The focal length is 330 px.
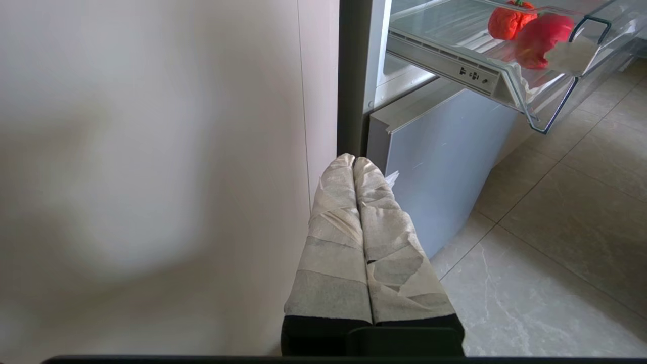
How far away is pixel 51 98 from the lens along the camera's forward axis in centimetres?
27.1

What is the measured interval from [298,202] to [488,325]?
0.897 m

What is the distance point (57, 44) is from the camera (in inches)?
10.02

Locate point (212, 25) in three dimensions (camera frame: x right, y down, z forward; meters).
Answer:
(-0.111, -0.158, 0.324)

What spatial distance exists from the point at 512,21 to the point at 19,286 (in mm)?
791

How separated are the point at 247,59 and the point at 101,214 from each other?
235 mm

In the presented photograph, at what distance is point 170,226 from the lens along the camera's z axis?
0.433 metres

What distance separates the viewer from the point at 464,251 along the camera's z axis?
4.281 feet

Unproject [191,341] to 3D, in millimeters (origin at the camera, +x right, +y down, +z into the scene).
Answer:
(-255, 299, 626)

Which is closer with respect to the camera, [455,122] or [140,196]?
[140,196]

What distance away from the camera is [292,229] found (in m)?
0.645

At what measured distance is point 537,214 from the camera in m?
1.437

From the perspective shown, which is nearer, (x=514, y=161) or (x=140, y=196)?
(x=140, y=196)

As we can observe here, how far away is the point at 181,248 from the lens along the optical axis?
0.470 metres

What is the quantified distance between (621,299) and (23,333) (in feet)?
5.343

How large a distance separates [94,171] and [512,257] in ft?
4.569

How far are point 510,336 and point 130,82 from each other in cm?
125.8

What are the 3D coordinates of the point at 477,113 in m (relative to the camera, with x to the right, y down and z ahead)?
(0.337, -0.158, 0.722)

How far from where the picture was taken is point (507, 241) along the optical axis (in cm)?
133.6

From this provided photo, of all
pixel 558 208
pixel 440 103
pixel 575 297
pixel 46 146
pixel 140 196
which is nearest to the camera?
pixel 46 146

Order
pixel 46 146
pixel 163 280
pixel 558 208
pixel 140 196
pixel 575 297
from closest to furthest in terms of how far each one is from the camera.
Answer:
1. pixel 46 146
2. pixel 140 196
3. pixel 163 280
4. pixel 575 297
5. pixel 558 208

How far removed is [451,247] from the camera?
131.7cm

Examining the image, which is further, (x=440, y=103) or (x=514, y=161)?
(x=514, y=161)
